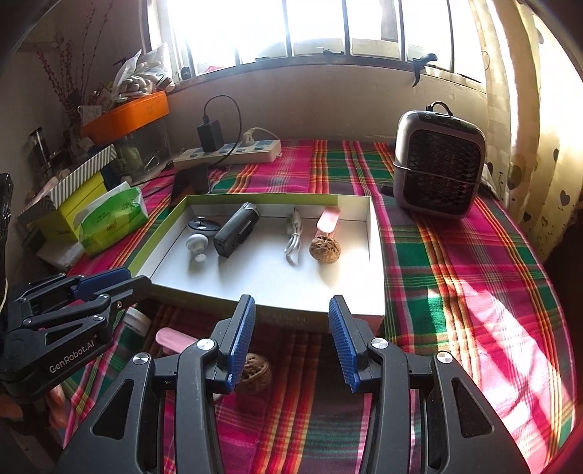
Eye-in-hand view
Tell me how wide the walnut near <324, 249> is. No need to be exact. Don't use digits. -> One inch.
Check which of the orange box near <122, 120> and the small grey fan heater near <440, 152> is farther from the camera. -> The orange box.
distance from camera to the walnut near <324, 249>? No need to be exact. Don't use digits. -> Eight inches.
